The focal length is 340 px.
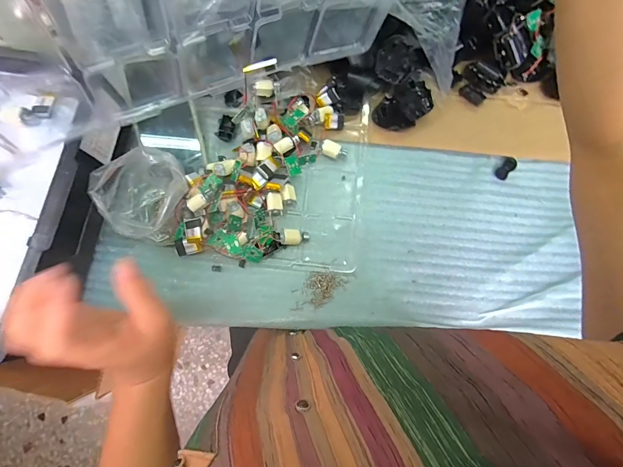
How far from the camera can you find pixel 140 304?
27.1 centimetres

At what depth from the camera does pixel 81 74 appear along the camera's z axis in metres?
0.413

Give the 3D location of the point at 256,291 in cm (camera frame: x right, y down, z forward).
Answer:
(-7.2, 7.7, 44.9)

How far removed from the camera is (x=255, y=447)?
23.1cm

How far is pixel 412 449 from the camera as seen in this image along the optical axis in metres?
0.192

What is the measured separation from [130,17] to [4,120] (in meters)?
0.188

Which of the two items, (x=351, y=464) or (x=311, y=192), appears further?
(x=311, y=192)

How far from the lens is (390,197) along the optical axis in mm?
481

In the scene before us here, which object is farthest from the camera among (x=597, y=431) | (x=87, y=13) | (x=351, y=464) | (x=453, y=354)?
(x=87, y=13)

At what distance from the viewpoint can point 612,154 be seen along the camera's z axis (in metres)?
0.242

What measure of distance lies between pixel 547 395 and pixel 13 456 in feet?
4.797

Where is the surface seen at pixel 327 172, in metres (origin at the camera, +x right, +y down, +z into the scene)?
(0.023, -0.087, 0.487)

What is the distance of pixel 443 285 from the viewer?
1.498 feet

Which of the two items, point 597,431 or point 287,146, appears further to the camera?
point 287,146

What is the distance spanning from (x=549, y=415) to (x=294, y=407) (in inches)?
6.12

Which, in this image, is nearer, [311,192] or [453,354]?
[453,354]

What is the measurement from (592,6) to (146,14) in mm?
456

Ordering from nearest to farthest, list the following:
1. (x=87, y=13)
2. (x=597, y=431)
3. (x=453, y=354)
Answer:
(x=597, y=431) < (x=453, y=354) < (x=87, y=13)

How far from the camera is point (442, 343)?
0.243 metres

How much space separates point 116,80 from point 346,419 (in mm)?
476

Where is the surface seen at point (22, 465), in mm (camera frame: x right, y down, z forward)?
(-869, 699, 1030)

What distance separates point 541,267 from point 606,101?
10.93 inches

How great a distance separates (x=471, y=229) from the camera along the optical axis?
0.474m
